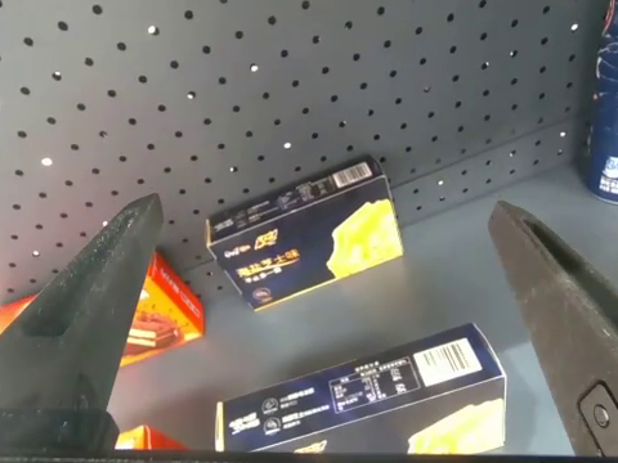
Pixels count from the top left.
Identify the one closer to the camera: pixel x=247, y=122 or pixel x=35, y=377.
pixel x=35, y=377
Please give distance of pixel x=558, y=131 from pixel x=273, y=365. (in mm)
351
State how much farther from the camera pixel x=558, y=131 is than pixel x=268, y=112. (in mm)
71
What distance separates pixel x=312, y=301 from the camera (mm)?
418
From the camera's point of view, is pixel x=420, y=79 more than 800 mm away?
No.
